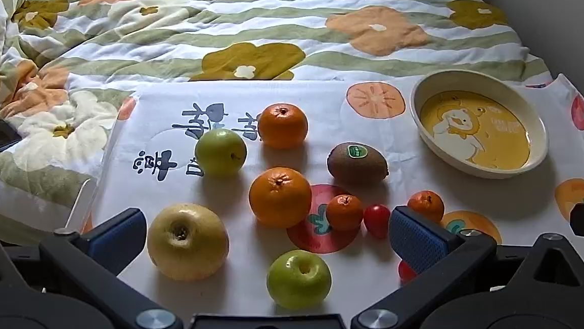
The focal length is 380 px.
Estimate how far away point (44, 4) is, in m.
1.157
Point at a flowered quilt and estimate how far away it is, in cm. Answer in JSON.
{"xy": [44, 56], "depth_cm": 98.2}
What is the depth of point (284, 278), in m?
0.275
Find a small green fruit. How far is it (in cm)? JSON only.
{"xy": [300, 280], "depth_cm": 27.2}
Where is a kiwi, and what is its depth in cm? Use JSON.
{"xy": [356, 163], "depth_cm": 37.7}
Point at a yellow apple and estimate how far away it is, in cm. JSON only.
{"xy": [187, 239], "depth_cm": 29.6}
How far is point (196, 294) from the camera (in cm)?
31.1
